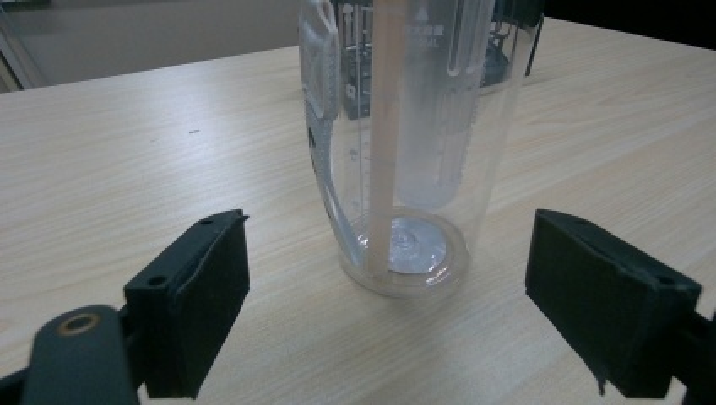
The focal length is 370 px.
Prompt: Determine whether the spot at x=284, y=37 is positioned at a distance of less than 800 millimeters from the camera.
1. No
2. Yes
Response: 1

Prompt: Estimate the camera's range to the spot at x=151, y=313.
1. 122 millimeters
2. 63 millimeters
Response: 2

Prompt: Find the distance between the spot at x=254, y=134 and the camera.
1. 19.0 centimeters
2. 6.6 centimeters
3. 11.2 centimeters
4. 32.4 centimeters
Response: 4

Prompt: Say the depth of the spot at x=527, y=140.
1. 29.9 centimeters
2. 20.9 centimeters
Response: 1

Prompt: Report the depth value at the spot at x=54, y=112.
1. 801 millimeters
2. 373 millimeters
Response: 2

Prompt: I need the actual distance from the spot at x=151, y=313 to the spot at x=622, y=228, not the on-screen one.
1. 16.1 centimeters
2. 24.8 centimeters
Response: 2

